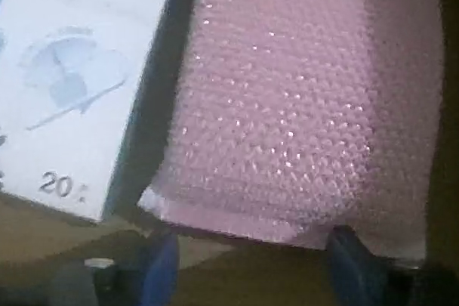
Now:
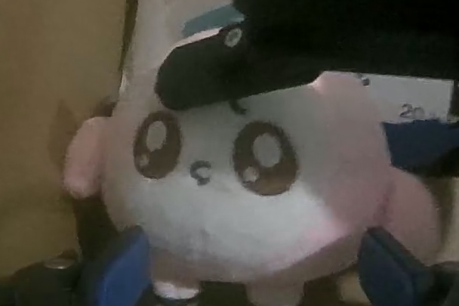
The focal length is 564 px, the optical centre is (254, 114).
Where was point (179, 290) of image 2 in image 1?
out of view
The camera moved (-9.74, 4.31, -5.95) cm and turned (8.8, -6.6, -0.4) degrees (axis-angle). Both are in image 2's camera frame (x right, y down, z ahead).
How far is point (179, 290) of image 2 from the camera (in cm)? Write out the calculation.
Same point in image 1: out of view, so can't triangulate
Estimated depth ~ 17.5 cm
